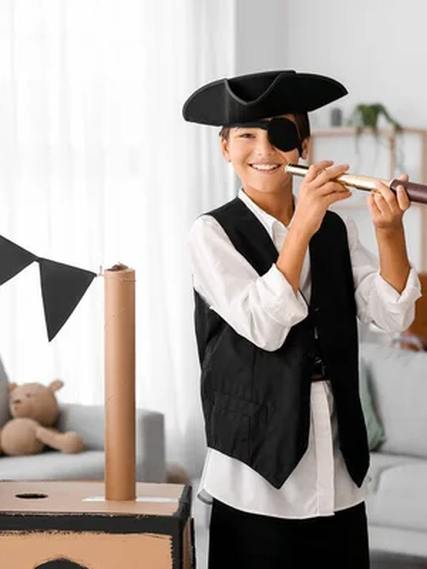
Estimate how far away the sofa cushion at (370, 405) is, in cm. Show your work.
Edges: (362, 359), (378, 449)
Physical size ≈ 35.6 cm
Apparent size = sqrt((378 - 362)^2 + (449 - 359)^2) = 91 px
Focal length ≈ 1230 px
Depth = focal length * physical size / apparent size = 1230 * 35.6 / 91 = 481.2 cm
